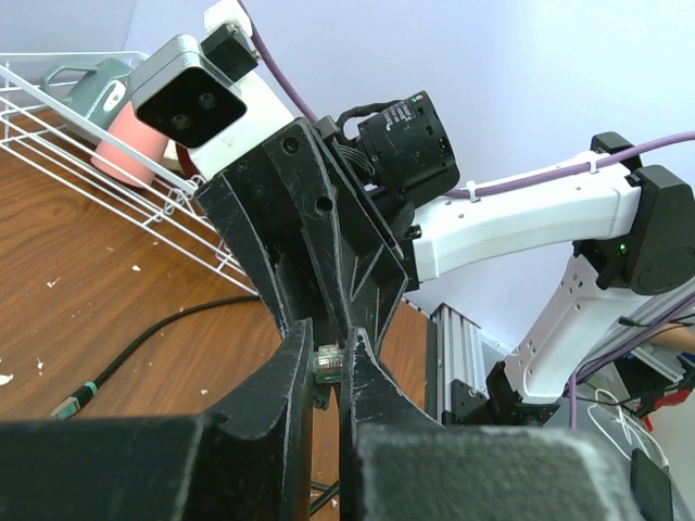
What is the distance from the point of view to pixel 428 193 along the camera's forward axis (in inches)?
12.26

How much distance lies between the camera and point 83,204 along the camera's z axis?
0.534m

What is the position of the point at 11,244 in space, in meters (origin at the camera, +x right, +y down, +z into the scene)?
(-0.363, -0.020, 0.443)

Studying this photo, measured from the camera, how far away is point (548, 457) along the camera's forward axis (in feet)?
0.102

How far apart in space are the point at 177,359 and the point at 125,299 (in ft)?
0.308

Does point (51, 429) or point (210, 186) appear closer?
point (51, 429)

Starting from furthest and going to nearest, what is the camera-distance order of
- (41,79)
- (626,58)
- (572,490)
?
(626,58) > (41,79) > (572,490)

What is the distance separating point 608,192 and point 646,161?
44.1cm

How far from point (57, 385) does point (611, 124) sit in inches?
31.17

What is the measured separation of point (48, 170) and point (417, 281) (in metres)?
0.500

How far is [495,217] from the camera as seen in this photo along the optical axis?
13.01 inches

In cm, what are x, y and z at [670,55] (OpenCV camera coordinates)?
(44.7, -29.4, 59.2)

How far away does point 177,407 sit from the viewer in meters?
0.419

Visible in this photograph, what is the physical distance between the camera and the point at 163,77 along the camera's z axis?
0.624ft

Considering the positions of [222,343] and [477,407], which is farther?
[477,407]

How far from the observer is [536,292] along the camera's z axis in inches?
32.24

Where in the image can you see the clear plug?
(327, 359)

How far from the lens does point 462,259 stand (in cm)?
34.9
